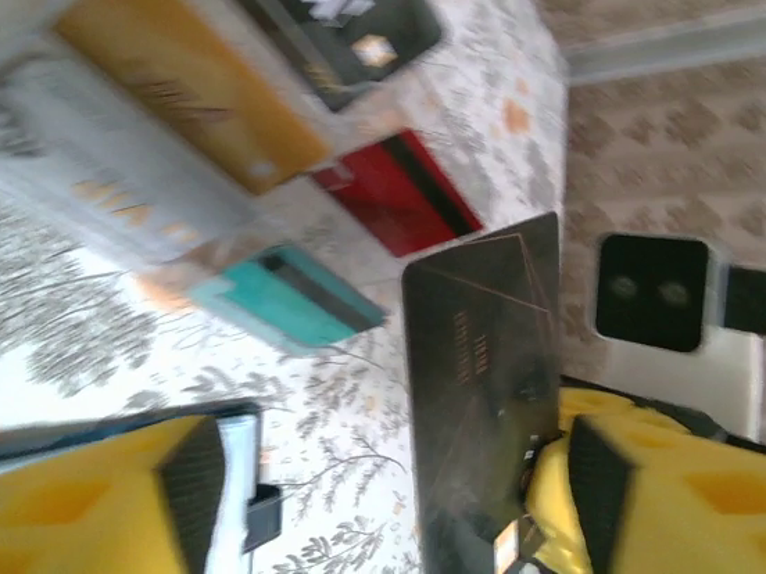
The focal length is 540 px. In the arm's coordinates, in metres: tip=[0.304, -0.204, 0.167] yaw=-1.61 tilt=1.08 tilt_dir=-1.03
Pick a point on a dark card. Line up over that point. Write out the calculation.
Dark card: pixel (476, 381)
Spot straight below the gripper: (1, 366)
Gap right in the image ≈ 0.021 m
Gap up in the image ≈ 0.007 m (as if seen from straight overhead; perspective puts the point's pixel below the landing spot)
Image right, in the arm's axes = (cos(yaw), sin(yaw)) = (cos(-1.61), sin(-1.61)) = (-0.039, -0.999)
Image up, in the arm's axes = (-sin(yaw), cos(yaw)) = (0.999, -0.039)
Move = gap right × image right + gap up × image up = 0.021 × (-0.039, -0.999) + 0.007 × (0.999, -0.039) = (0.006, -0.021) m
Target = tip + move = (0.304, -0.204) + (0.006, -0.021) = (0.310, -0.225) m
Length of the move = √(0.006² + (-0.021)²) = 0.022 m
Already lined up (within 0.02 m)? 0.022 ≥ 0.02, so no
